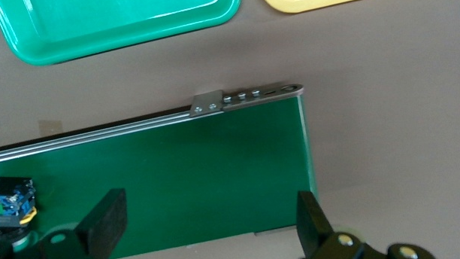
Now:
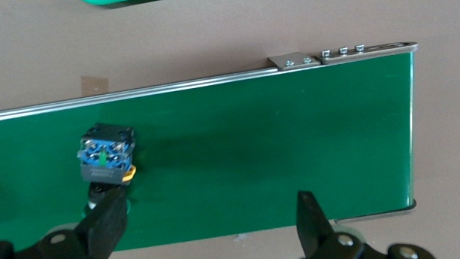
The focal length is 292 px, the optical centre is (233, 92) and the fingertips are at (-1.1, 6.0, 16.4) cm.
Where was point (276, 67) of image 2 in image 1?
[189, 112]
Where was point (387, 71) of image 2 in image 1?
[279, 113]
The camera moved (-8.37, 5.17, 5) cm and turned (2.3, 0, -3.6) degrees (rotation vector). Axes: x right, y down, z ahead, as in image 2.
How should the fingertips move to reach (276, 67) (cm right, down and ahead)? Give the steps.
Match in image 1: (189, 112)
Lens distortion: small
Without the rotation = (189, 112) rotated by (-2.3, 0, 3.6) degrees = (187, 121)
Shift in x = 187 - 276 = -89 px
Pixels from centre = 187 - 233 = -46 px
Depth = (focal length × move right - pixels from centre × move ahead) / shift = (292 × (-8.37) - (-46) × 5) / (-89) = (-2444.04 - (-230)) / (-89) = -2214.04 / (-89) = 24.9 cm
Right of the camera = (x - centre x) × depth / focal length = (276 - 233) × 24.9 / 292 = 3.7 cm
Down from the camera = (y - centre y) × depth / focal length = (67 - 92) × 24.9 / 292 = -2.1 cm
From the fingertips = (right, down, depth) - fingertips = (3.7, -2.1, 24.9) - (-1.1, 6.0, 16.4) = (4.8, -8.1, 8.5) cm
Between the fingers? no
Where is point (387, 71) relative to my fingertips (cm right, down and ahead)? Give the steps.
Match in image 1: (279, 113)
Lens distortion: small
Without the rotation = (279, 113) rotated by (-2.3, 0, 3.6) degrees = (277, 128)
Shift in x = 277 - 387 = -110 px
Pixels from centre = 277 - 233 = 44 px
Depth = (focal length × move right - pixels from centre × move ahead) / shift = (292 × (-8.37) - 44 × 5) / (-110) = (-2444.04 - 220) / (-110) = -2664.04 / (-110) = 24.2 cm
Right of the camera = (x - centre x) × depth / focal length = (387 - 233) × 24.2 / 292 = 12.8 cm
Down from the camera = (y - centre y) × depth / focal length = (71 - 92) × 24.2 / 292 = -1.7 cm
From the fingertips = (right, down, depth) - fingertips = (12.8, -1.7, 24.2) - (-1.1, 6.0, 16.4) = (13.9, -7.7, 7.8) cm
Between the fingers? no
